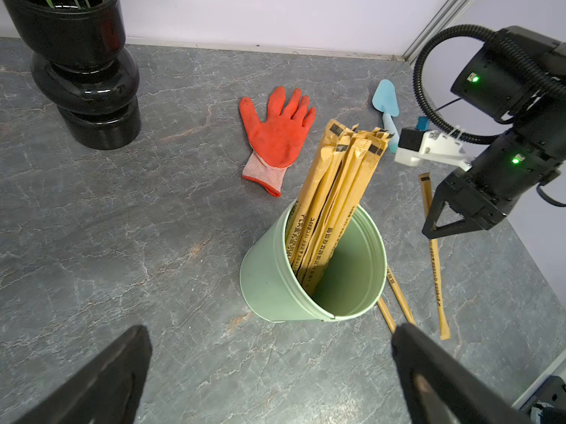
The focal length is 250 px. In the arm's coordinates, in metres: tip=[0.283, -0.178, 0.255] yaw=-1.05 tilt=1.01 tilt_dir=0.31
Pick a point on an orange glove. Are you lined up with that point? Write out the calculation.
Orange glove: at (277, 137)
Where the gripper would land if it went straight down: (200, 343)
Error right in the image ≈ 0.092 m
Error up in the image ≈ 0.295 m
Image right, in the arm's axes = (cos(yaw), sin(yaw)) = (cos(-1.05), sin(-1.05)) = (0.498, -0.867)
Image up, in the arm's axes = (-sin(yaw), cos(yaw)) = (0.867, 0.498)
Move = error right × image right + error up × image up = 0.092 × (0.498, -0.867) + 0.295 × (0.867, 0.498) = (0.302, 0.067) m
New position = tip + move = (0.283, -0.178) + (0.302, 0.067) = (0.585, -0.111) m
Length of the move = √(0.302² + 0.067²) = 0.309 m
Lined up (within 0.02 m)? 0.309 ≥ 0.02, so no
